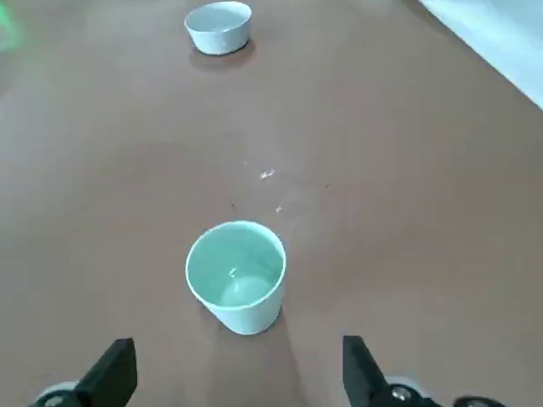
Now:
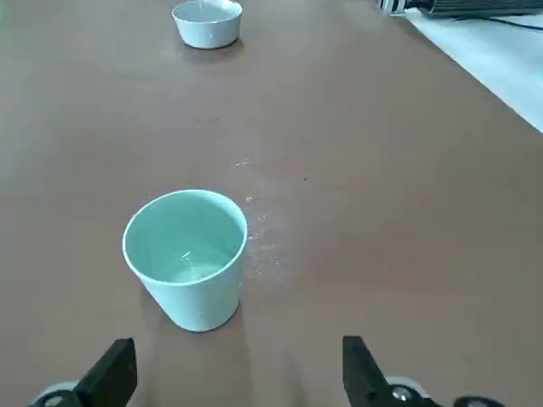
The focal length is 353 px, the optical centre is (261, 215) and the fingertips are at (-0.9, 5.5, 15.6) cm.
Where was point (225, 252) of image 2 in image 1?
[265, 267]
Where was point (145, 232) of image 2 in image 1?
[202, 260]
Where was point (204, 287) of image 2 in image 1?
[256, 308]
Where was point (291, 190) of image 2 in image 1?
[311, 198]
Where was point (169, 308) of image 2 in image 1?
[227, 322]
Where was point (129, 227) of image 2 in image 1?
[189, 259]
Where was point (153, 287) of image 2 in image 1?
[216, 310]
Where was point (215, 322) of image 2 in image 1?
[263, 327]
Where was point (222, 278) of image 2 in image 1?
[270, 299]
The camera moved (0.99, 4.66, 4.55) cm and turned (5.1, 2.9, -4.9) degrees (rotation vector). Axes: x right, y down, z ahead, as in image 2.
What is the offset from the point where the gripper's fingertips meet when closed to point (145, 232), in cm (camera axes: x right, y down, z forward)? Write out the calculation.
In image 1: (202, 260)
Lens distortion: small
With the camera's turn undone = (202, 260) rotated by (-5.1, -2.9, 4.9) degrees = (177, 287)
Shift in y = 287 − 232 = 55 px
Pixels from centre = 287 − 215 = 72 px
Depth = (focal length × move down − pixels from centre × move ahead) / shift = (353 × 4.66 − 72 × 4.55) / 55 = (1644.98 − 327.6) / 55 = 1317.38 / 55 = 24.0 cm
Right of the camera = (x − centre x) × depth / focal length = (145 − 261) × 24.0 / 353 = -7.9 cm
Down from the camera = (y − centre y) × depth / focal length = (232 − 215) × 24.0 / 353 = 1.2 cm
Offset = (right, down, depth) − fingertips = (-7.9, 1.2, 24.0) − (-0.9, 5.5, 15.6) = (-7.0, -4.3, 8.4) cm
Would the fingertips close on that exact spot? no
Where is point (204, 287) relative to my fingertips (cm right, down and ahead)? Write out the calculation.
In image 1: (256, 308)
Lens distortion: small
With the camera's turn undone = (256, 308) rotated by (-5.1, -2.9, 4.9) degrees = (228, 341)
Shift in y = 341 − 287 = 54 px
Pixels from centre = 341 − 215 = 126 px
Depth = (focal length × move down − pixels from centre × move ahead) / shift = (353 × 4.66 − 126 × 4.55) / 54 = (1644.98 − 573.3) / 54 = 1071.68 / 54 = 19.8 cm
Right of the camera = (x − centre x) × depth / focal length = (204 − 261) × 19.8 / 353 = -3.2 cm
Down from the camera = (y − centre y) × depth / focal length = (287 − 215) × 19.8 / 353 = 4.0 cm
Offset = (right, down, depth) − fingertips = (-3.2, 4.0, 19.8) − (-0.9, 5.5, 15.6) = (-2.3, -1.5, 4.2) cm
Would the fingertips close on that exact spot? no
